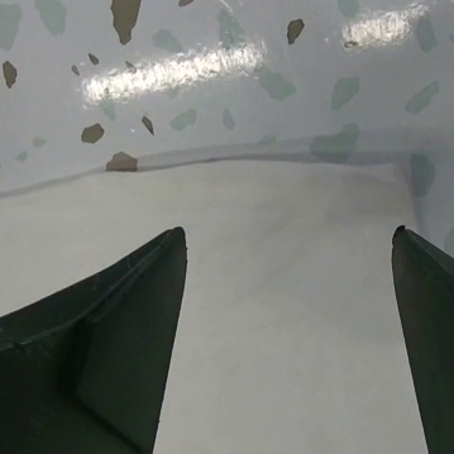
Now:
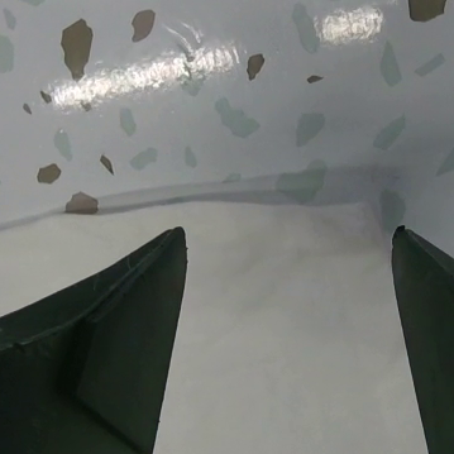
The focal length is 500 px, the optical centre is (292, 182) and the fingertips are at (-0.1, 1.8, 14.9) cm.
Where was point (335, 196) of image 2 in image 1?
[367, 158]
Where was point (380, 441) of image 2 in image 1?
[401, 408]
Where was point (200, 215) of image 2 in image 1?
[235, 175]
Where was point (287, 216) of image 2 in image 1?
[319, 177]
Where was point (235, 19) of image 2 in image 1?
out of view
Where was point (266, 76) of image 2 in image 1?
[304, 41]
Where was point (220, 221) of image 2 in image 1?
[254, 182]
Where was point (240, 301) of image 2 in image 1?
[268, 262]
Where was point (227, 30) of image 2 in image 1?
out of view
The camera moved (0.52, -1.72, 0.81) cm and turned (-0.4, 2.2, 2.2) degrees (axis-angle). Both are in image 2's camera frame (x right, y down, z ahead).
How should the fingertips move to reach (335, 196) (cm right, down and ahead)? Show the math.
Same point in image 1: (367, 158)
Lens distortion: small
With the camera's turn undone = (367, 158) rotated by (0.4, -2.2, -2.2) degrees = (346, 152)
Shift in y = 152 - 196 = -44 px
Pixels from centre = 152 - 182 = -30 px
Depth = (focal length × move down - pixels from centre × move ahead) / shift = (500 × (-1.72) - (-30) × 0.81) / (-44) = (-860 - (-24.3)) / (-44) = -835.7 / (-44) = 19.0 cm
Right of the camera = (x - centre x) × depth / focal length = (335 - 292) × 19.0 / 500 = 1.6 cm
Down from the camera = (y - centre y) × depth / focal length = (196 - 182) × 19.0 / 500 = 0.5 cm
Offset = (right, down, depth) - fingertips = (1.6, 0.5, 19.0) - (-0.1, 1.8, 14.9) = (1.7, -1.3, 4.1) cm
Would closing now pinch that exact spot? no
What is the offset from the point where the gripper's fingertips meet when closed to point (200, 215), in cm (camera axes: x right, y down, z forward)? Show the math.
Same point in image 1: (235, 175)
Lens distortion: small
With the camera's turn undone = (235, 175) rotated by (0.4, -2.2, -2.2) degrees = (215, 174)
Shift in y = 174 - 215 = -41 px
Pixels from centre = 174 - 182 = -8 px
Depth = (focal length × move down - pixels from centre × move ahead) / shift = (500 × (-1.72) - (-8) × 0.81) / (-41) = (-860 - (-6.48)) / (-41) = -853.52 / (-41) = 20.8 cm
Right of the camera = (x - centre x) × depth / focal length = (200 - 292) × 20.8 / 500 = -3.8 cm
Down from the camera = (y - centre y) × depth / focal length = (215 - 182) × 20.8 / 500 = 1.4 cm
Offset = (right, down, depth) - fingertips = (-3.8, 1.4, 20.8) - (-0.1, 1.8, 14.9) = (-3.7, -0.4, 5.9) cm
Would closing now pinch that exact spot? no
